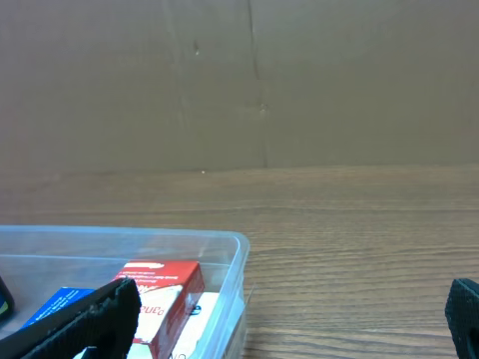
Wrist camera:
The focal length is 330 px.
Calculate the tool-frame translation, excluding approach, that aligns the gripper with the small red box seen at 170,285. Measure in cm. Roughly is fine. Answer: 10 centimetres to the left and 12 centimetres down
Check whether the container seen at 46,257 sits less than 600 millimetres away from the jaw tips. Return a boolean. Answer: true
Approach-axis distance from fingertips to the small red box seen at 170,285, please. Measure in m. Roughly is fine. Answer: 0.13 metres
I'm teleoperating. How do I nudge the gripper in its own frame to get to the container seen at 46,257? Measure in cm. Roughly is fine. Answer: 24 centimetres to the left, 13 centimetres down and 18 centimetres forward
